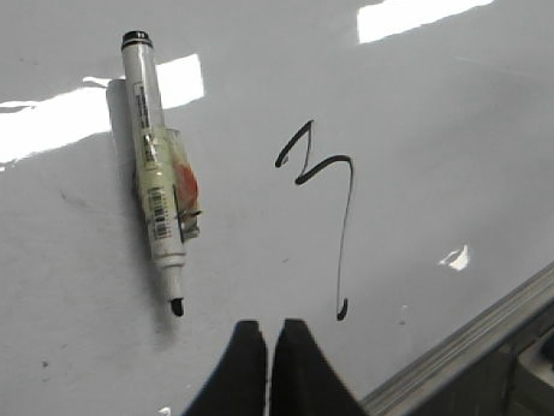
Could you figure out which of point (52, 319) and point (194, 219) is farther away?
Point (194, 219)

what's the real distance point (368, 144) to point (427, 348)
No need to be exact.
12 centimeters

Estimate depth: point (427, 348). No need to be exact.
31 centimeters

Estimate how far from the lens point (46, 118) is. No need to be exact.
27 centimeters

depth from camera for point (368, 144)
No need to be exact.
34 centimeters

